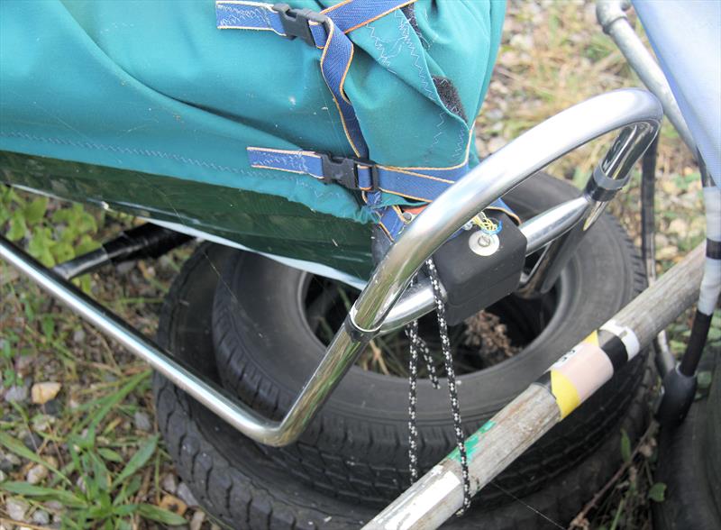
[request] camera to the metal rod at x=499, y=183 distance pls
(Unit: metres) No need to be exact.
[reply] ~1.2 meters
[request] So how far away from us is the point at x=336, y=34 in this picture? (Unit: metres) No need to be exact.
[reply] ~1.3 meters
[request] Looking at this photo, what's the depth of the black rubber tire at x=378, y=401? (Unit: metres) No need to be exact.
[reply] ~1.7 meters
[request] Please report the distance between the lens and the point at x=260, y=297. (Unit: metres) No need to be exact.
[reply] ~1.8 meters
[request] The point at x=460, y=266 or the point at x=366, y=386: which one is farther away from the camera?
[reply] the point at x=366, y=386
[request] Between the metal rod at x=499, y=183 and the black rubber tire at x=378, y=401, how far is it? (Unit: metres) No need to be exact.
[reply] ~0.6 meters
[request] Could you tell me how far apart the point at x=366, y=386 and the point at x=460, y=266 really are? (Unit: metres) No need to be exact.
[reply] ~0.4 meters
